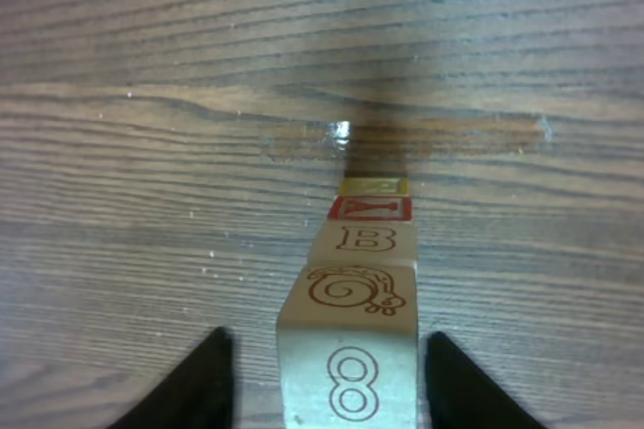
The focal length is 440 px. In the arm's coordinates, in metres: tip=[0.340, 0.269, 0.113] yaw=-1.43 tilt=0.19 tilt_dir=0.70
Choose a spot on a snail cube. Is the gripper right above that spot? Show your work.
Snail cube: at (349, 312)
Where the gripper would land: (339, 352)
Gap right in the image ≈ 0.002 m
Gap up in the image ≈ 0.009 m
Image right, in the arm's axes = (cos(yaw), sin(yaw)) = (cos(-1.43), sin(-1.43)) = (0.140, -0.990)
Image up, in the arm's axes = (-sin(yaw), cos(yaw)) = (0.990, 0.140)
Move = gap right * image right + gap up * image up = 0.002 * (0.140, -0.990) + 0.009 * (0.990, 0.140) = (0.009, -0.001) m
New position = tip + move = (0.340, 0.269) + (0.009, -0.001) = (0.349, 0.268) m
Length of the move = sqrt(0.009^2 + (-0.001)^2) = 0.009 m
Lined up (within 0.02 m)? 0.009 < 0.02, so yes
